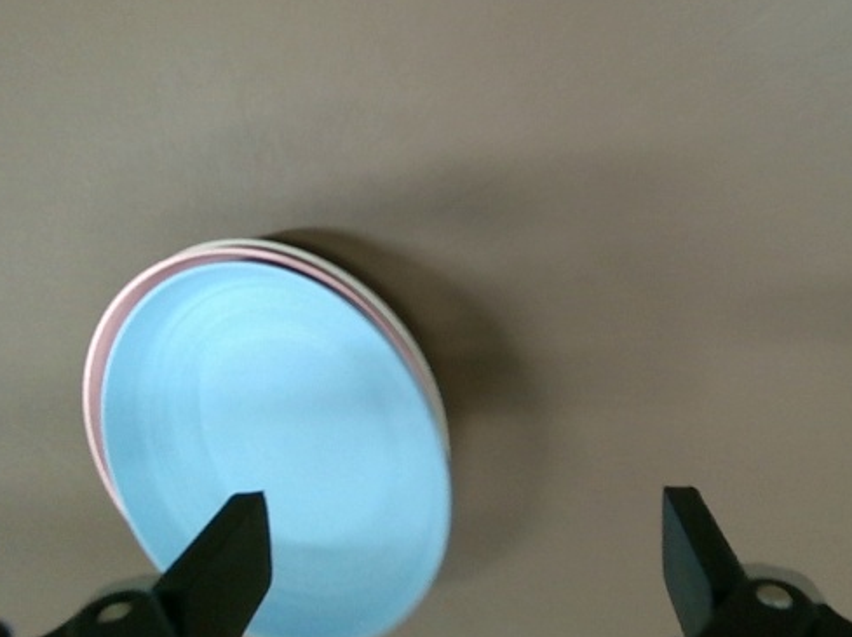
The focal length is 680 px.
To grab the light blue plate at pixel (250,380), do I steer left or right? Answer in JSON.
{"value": "left"}
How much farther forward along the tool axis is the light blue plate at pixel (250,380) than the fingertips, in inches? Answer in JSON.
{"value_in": 6.6}
